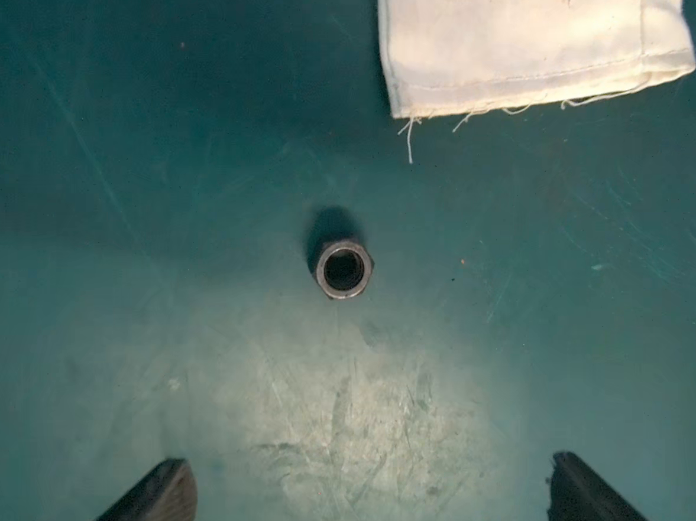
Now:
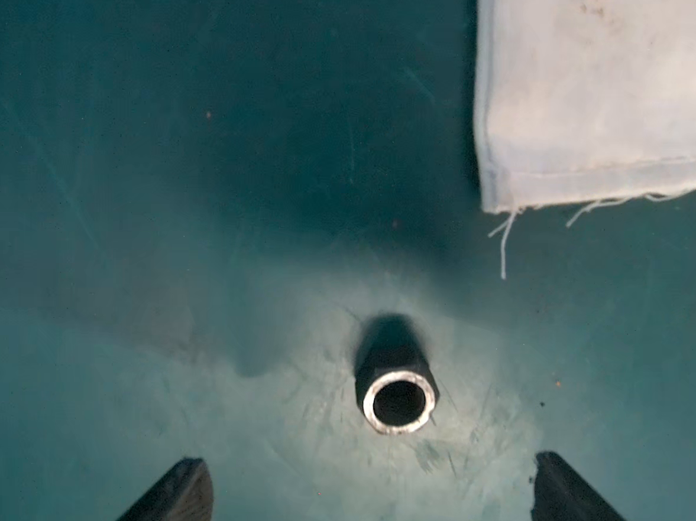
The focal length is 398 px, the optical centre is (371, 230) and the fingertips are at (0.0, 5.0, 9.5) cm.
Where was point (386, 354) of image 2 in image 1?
[330, 236]
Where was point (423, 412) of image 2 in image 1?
[362, 278]
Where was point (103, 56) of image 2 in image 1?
out of view
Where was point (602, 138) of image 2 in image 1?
[467, 64]
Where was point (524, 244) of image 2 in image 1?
[425, 149]
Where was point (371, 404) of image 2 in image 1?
[322, 271]
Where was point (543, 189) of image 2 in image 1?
[431, 98]
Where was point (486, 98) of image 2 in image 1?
[386, 32]
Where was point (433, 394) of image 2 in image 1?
[370, 262]
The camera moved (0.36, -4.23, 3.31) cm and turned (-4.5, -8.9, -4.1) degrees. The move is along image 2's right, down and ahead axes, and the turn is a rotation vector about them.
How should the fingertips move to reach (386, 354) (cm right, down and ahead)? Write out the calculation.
Match in image 1: (330, 236)
Lens distortion: small
With the camera's turn undone = (330, 236) rotated by (4.5, 8.9, 4.1) degrees = (393, 204)
Disparity in y = 204 - 354 = -150 px
Pixels from centre = 204 - 230 = -26 px
Depth = (focal length * move down - pixels from centre * move ahead) / disparity = (398 * (-4.23) - (-26) * 3.31) / (-150) = (-1683.54 - (-86.06)) / (-150) = -1597.48 / (-150) = 10.6 cm
Right of the camera ~ 0.4 cm
Down from the camera ~ 3.1 cm
Offset = (right, down, depth) - fingertips = (0.4, 3.1, 10.6) - (0.0, 5.0, 9.5) = (0.4, -1.9, 1.1) cm
Between the fingers? no
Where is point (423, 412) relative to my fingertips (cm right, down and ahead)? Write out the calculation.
Match in image 1: (362, 278)
Lens distortion: small
With the camera's turn undone = (362, 278) rotated by (4.5, 8.9, 4.1) degrees = (422, 248)
Disparity in y = 248 - 412 = -164 px
Pixels from centre = 248 - 230 = 18 px
Depth = (focal length * move down - pixels from centre * move ahead) / disparity = (398 * (-4.23) - 18 * 3.31) / (-164) = (-1683.54 - 59.58) / (-164) = -1743.12 / (-164) = 10.6 cm
Right of the camera ~ 1.4 cm
Down from the camera ~ 4.5 cm
Offset = (right, down, depth) - fingertips = (1.4, 4.5, 10.6) - (0.0, 5.0, 9.5) = (1.4, -0.5, 1.1) cm
Between the fingers? maybe
